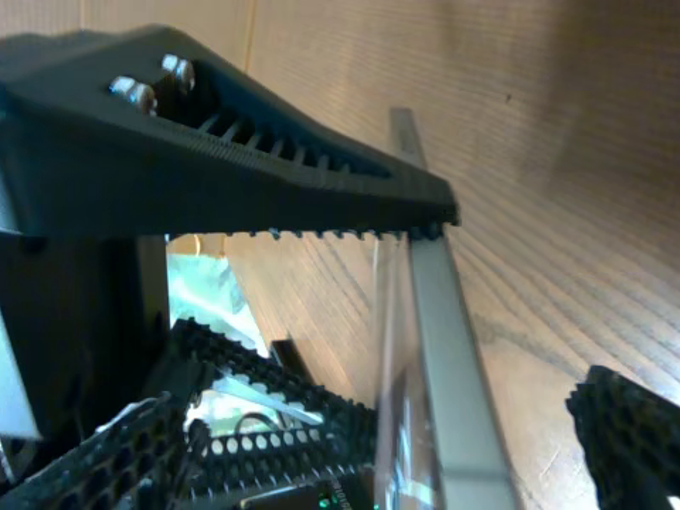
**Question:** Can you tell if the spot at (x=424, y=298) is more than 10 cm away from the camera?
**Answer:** no

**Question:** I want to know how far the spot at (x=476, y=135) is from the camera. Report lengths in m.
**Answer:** 0.251 m from the camera.

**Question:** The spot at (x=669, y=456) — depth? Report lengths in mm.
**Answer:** About 62 mm from the camera.

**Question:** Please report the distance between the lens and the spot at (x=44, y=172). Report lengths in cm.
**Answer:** It's about 6.1 cm away.

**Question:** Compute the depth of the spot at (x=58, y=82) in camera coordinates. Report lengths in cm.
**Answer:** Its depth is about 6.5 cm.

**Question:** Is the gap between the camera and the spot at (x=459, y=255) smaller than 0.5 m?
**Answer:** yes

